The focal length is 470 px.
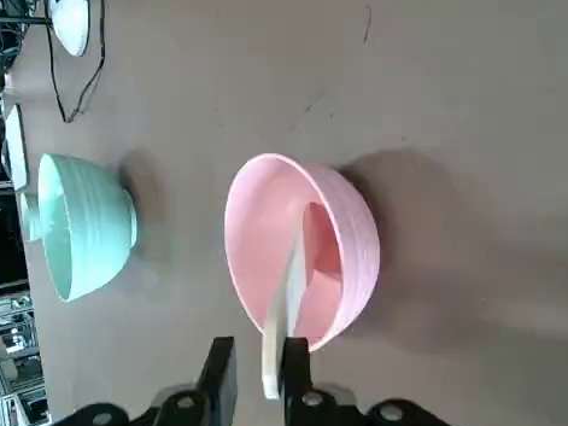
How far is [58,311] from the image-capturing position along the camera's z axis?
1247 millimetres

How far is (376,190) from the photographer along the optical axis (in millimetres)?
285

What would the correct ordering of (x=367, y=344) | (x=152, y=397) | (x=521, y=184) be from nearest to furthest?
1. (x=521, y=184)
2. (x=367, y=344)
3. (x=152, y=397)

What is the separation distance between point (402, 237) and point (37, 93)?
110.7 cm

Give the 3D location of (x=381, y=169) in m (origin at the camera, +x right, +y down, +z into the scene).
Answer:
(0.059, -0.026, 0.280)

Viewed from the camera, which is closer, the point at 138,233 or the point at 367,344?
the point at 367,344

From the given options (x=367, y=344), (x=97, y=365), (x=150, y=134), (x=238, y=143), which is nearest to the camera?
(x=367, y=344)

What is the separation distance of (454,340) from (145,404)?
605 millimetres

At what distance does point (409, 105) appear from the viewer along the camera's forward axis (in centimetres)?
25.7

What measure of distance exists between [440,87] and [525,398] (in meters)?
0.160

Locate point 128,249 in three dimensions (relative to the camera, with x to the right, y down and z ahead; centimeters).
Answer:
(-20.8, 4.8, 62.8)

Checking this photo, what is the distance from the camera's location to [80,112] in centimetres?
81.9

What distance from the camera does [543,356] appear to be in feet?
0.711

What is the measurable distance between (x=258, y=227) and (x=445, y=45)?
16.9 centimetres

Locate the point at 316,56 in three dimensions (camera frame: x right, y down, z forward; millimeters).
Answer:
(22, -107, 312)

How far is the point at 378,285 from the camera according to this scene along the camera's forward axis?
295 mm

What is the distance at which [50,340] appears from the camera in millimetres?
1430

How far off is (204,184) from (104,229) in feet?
0.611

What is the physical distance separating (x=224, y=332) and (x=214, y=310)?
27 mm

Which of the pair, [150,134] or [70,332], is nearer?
[150,134]

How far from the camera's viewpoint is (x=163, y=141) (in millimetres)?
540

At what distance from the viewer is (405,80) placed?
0.256m

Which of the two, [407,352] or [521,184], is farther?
[407,352]
